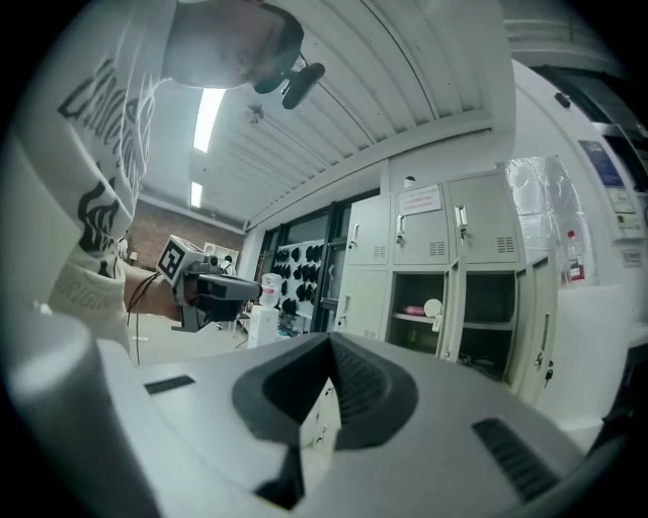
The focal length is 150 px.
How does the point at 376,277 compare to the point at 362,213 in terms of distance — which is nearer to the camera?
the point at 376,277

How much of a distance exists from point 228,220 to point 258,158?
3070mm

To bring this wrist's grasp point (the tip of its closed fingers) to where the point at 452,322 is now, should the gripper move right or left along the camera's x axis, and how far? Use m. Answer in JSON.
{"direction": "right", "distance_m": 0.386}

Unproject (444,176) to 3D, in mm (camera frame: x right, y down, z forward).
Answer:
(991, -686, 1017)

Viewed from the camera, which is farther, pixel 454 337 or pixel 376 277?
pixel 376 277

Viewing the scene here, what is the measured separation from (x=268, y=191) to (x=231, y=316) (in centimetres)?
310.4

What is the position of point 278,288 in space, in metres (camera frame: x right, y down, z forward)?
(-0.700, 0.452, 2.102)

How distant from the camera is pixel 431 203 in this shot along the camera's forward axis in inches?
25.60

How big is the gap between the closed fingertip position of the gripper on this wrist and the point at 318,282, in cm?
202.5

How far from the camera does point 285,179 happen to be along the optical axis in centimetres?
242.5

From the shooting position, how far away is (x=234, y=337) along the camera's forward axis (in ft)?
8.317

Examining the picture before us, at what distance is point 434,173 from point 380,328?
1347mm

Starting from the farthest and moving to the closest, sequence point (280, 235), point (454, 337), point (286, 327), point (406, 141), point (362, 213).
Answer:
point (280, 235)
point (286, 327)
point (406, 141)
point (362, 213)
point (454, 337)

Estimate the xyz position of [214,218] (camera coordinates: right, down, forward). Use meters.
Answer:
(-3.386, -1.172, 3.860)

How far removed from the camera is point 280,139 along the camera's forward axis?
1.615 meters

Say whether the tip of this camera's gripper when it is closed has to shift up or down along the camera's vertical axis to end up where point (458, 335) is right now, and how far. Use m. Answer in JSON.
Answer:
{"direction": "down", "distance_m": 0.150}

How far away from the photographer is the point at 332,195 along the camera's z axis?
7.368 ft

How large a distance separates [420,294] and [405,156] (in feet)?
4.606

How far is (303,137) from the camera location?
61.83 inches

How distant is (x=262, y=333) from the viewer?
5.933 feet

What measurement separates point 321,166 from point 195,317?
2330mm

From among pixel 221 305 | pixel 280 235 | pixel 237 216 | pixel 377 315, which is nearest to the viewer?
pixel 221 305

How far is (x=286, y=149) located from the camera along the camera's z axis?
1780 millimetres

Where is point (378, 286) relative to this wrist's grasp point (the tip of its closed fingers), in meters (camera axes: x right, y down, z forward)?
(0.265, 0.099, 0.650)

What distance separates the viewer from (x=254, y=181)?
8.326 ft

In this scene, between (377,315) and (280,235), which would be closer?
(377,315)

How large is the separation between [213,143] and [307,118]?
1.499 meters
